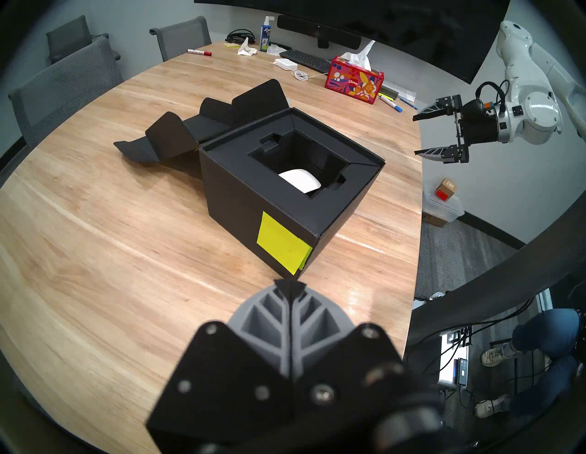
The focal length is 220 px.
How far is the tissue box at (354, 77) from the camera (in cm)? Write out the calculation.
True span ≈ 12.2 cm
Edge pixels: (348, 95), (359, 66)
Apparent span = sqrt((359 - 348)^2 + (95 - 66)^2) = 31 px
Depth = focal length * true span / apparent span = 220 * 12.2 / 31 = 86.6 cm
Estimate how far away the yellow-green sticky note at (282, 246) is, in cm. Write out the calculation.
True span ≈ 8.3 cm
Edge pixels: (259, 228), (304, 263)
Apparent span = sqrt((304 - 259)^2 + (263 - 228)^2) = 57 px
Depth = focal length * true span / apparent span = 220 * 8.3 / 57 = 32.0 cm
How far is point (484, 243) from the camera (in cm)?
168.4
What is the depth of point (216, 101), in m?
0.56
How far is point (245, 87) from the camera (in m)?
0.79
